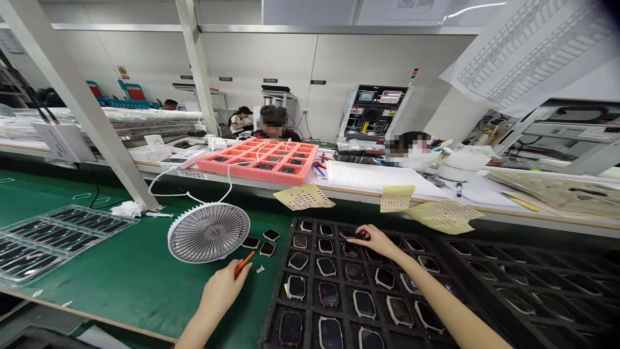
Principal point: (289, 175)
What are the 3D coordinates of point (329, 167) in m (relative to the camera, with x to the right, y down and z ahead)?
(0.135, -0.037, 0.524)

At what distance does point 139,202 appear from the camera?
0.553 m

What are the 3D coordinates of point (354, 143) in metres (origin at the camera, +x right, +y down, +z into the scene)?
(0.254, -0.167, 0.609)

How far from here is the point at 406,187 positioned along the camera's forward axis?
0.364m

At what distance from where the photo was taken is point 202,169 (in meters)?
0.451

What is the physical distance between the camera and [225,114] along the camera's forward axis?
3.280 m

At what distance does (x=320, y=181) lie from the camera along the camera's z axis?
1.413 feet

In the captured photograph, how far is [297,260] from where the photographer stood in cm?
39.7

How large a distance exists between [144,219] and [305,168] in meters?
0.601

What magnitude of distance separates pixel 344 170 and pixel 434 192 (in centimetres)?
24.0

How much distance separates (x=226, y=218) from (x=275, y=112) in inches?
35.70

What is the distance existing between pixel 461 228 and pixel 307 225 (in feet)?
1.382

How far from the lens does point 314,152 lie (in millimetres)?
570

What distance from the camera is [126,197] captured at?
599mm

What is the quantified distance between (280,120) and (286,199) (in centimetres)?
74.5

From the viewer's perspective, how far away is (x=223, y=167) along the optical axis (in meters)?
0.434

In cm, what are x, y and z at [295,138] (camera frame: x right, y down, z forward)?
(4.6, -43.2, 135.4)
